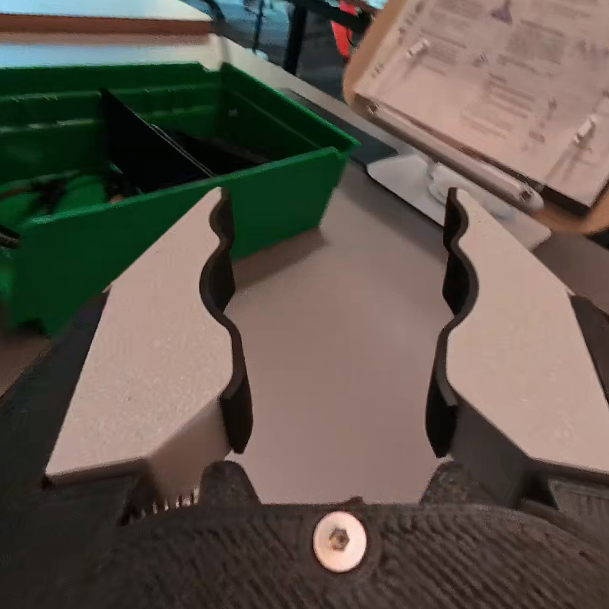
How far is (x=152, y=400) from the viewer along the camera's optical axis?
75 mm

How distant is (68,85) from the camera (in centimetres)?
39.4

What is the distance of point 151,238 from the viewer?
0.31 meters

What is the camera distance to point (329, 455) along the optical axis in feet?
0.98

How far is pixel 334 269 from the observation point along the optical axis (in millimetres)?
427

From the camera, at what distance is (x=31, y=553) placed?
2.38 inches

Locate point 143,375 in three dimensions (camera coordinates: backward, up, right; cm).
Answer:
(-7.8, -1.0, -2.5)

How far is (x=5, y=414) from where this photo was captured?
7.4 cm

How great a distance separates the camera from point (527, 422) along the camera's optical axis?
0.221ft

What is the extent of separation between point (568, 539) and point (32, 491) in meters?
0.07

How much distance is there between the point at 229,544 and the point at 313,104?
2.523 feet

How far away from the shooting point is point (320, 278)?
1.357ft

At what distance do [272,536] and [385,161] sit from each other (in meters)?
0.63

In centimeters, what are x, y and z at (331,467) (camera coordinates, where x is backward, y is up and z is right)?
(-29.5, -9.5, 1.9)

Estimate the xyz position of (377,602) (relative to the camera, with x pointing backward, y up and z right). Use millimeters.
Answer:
(-51, -29, 8)
